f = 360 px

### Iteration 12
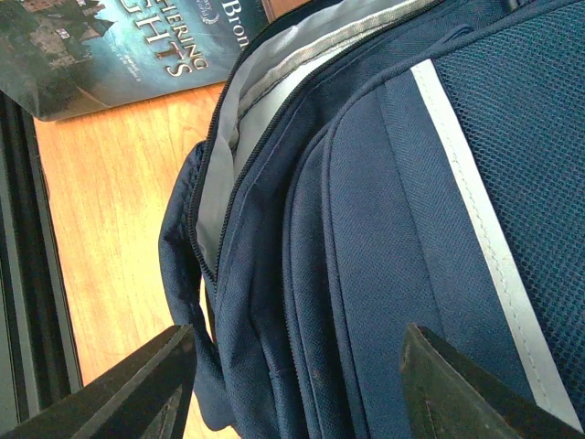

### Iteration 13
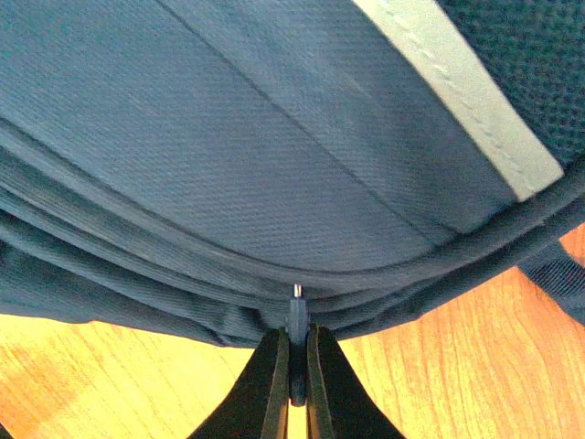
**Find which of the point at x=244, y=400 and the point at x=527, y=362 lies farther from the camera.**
the point at x=527, y=362

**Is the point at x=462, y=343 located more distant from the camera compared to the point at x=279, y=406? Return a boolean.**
true

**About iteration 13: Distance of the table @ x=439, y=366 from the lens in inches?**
7.6 inches

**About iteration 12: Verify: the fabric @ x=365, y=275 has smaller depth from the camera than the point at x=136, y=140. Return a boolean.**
true

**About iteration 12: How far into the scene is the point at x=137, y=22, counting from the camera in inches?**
8.7 inches

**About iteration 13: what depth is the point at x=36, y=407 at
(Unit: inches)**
6.8 inches

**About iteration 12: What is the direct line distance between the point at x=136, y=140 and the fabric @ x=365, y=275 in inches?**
9.0 inches

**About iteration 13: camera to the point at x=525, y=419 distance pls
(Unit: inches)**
8.4 inches

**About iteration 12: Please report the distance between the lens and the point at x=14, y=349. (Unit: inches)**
10.1 inches

